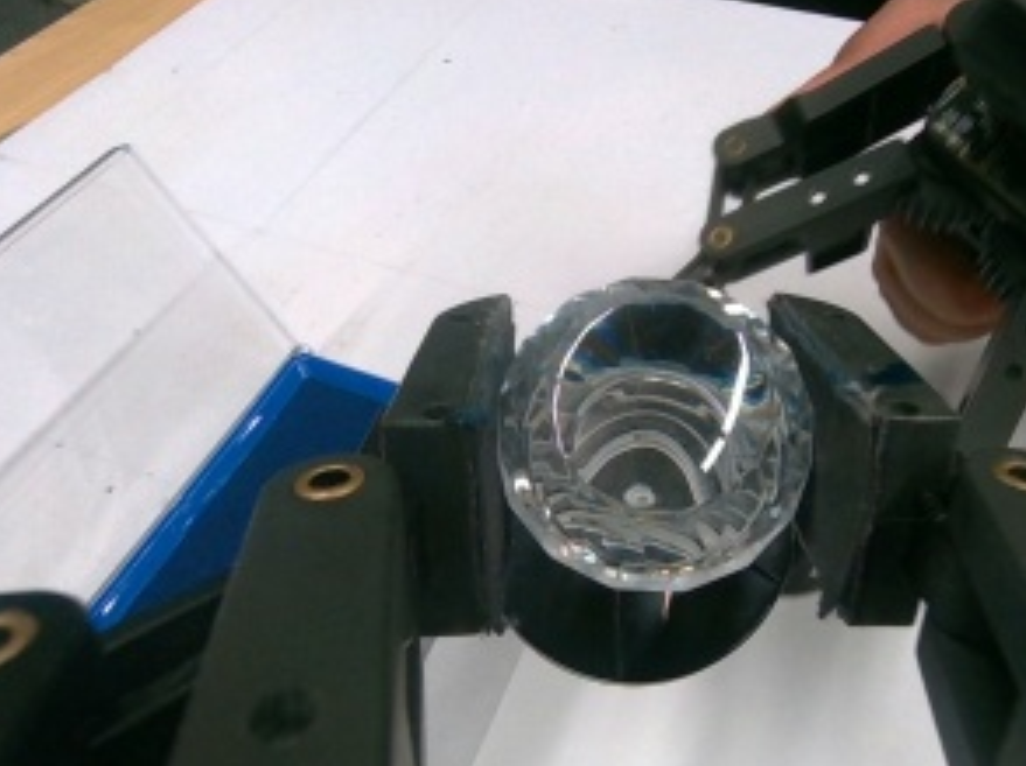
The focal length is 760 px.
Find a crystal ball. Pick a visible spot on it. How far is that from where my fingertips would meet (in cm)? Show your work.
Where the fingertips would meet: at (636, 377), depth ≈ 10.8 cm
Crystal ball: at (656, 421), depth ≈ 9.9 cm
Ahead = object depth − fingertip depth = 9.9 − 10.8 = -0.9 cm
Right of the fingertips ≈ 0.2 cm
Down from the fingertips ≈ 0.6 cm
Straight-line distance = √(ahead² + right² + down²) = √((-0.9)² + 0.2² + 0.6²) = 1.1 cm
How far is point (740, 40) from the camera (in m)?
0.432
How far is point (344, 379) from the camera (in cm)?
26.5
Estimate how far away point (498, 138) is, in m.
0.374
